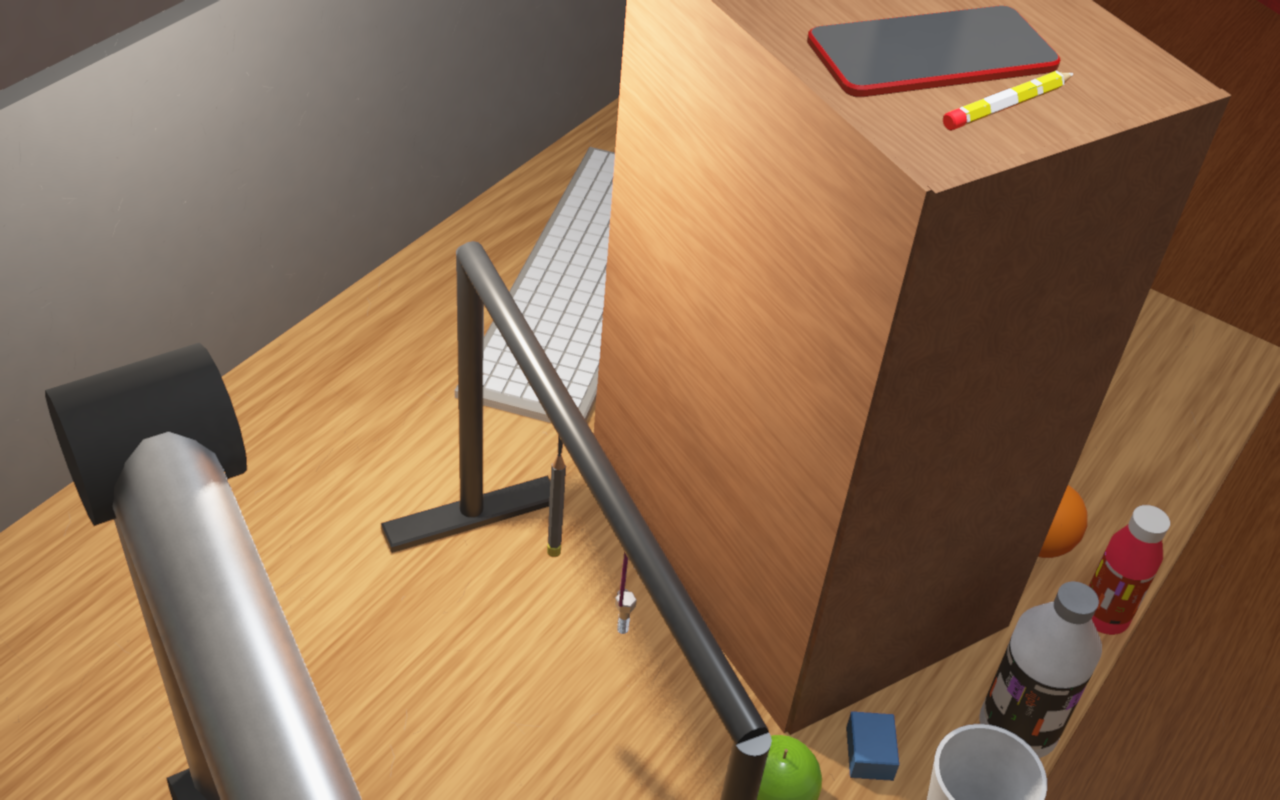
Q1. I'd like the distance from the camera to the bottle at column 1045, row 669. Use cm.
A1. ~111.6 cm

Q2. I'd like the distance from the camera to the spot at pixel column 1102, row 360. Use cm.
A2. ~105.2 cm

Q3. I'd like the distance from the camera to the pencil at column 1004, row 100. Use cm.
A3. ~87.0 cm

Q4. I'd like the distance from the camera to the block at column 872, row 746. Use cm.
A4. ~116.5 cm

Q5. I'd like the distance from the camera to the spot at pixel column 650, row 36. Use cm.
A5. ~102.5 cm

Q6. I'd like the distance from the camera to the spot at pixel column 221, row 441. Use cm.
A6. ~81.1 cm

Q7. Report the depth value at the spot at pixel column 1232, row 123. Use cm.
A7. ~358.6 cm

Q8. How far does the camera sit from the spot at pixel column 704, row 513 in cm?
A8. ~119.5 cm

